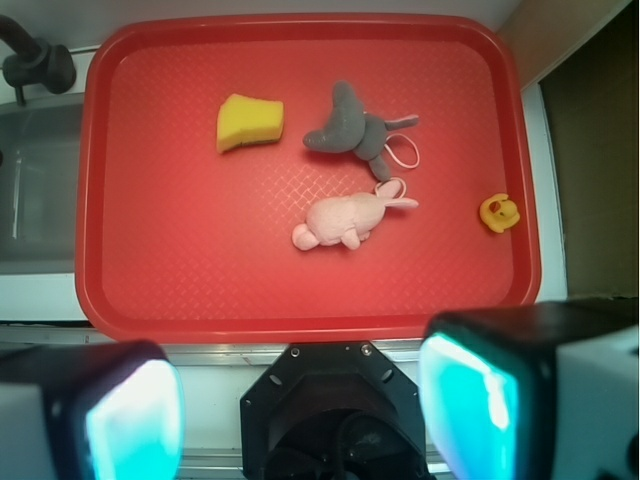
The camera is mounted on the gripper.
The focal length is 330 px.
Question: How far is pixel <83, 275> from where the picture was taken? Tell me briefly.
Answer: About 27.3 centimeters.

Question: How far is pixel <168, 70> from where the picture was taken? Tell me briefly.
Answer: About 30.1 centimeters.

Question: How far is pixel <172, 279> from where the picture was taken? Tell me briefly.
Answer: About 28.5 centimeters.

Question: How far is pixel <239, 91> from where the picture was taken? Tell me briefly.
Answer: About 30.0 centimeters.

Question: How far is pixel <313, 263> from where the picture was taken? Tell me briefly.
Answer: About 28.8 centimeters.

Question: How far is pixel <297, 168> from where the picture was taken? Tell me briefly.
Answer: About 29.5 centimeters.

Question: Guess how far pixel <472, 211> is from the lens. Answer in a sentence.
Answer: It's 29.4 centimeters away.

